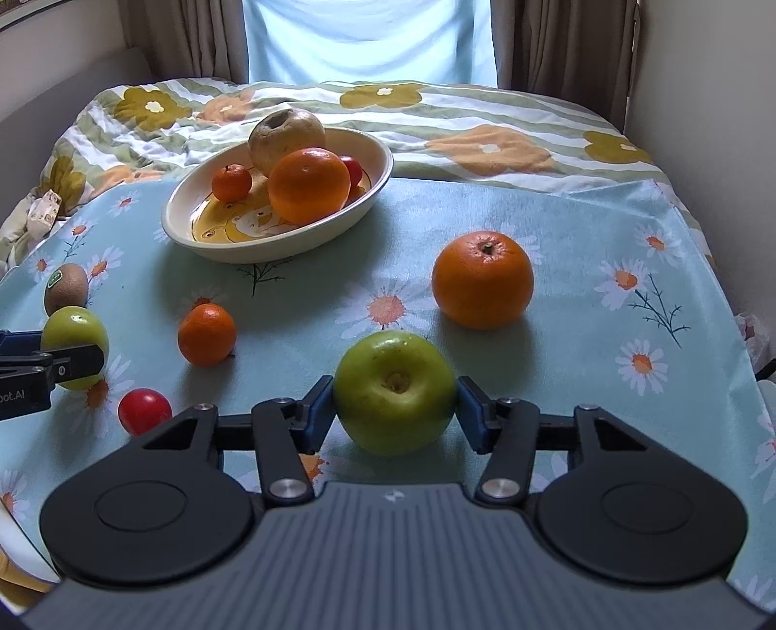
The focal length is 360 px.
If the small red fruit at [233, 182] and the orange at [483, 274] were both measured, the longer would be the orange.
direction to move the orange at [483, 274] to reach the bowl at [243, 230], left or right: left
the way the small red fruit at [233, 182] has to move sideways to be horizontally centred in the shot: right.
In terms of distance from the viewer, the orange at [483, 274] is, compared with the bowl at [243, 230], closer.
